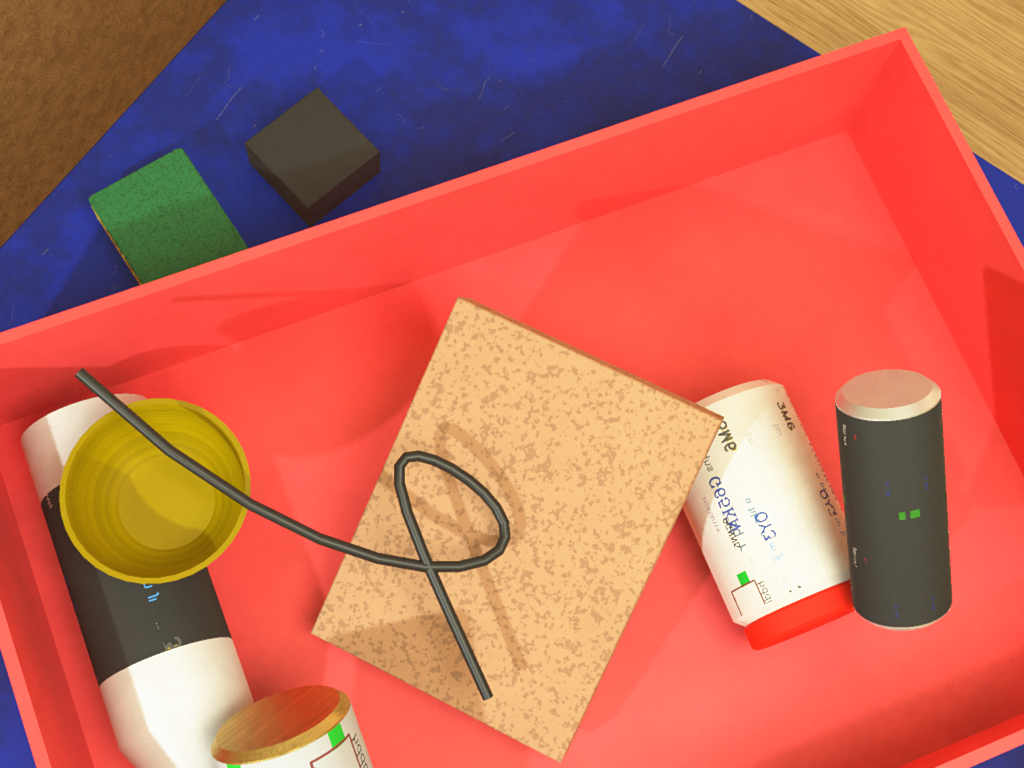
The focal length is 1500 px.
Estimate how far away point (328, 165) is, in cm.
94.6
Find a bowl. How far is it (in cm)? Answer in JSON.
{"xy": [151, 494], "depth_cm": 82.3}
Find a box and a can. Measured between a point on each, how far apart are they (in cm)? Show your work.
Box: at (566, 506), depth: about 82.6 cm
Can: at (895, 498), depth: about 76.4 cm
Difference across the image: about 16.6 cm
Depth difference = 82.6 - 76.4 = 6.2 cm
Distance = sqrt(difference across the image^2 + depth difference^2) = sqrt(16.6^2 + 6.2^2) = 17.7 cm
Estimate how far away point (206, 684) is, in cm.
80.2
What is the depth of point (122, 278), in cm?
94.7
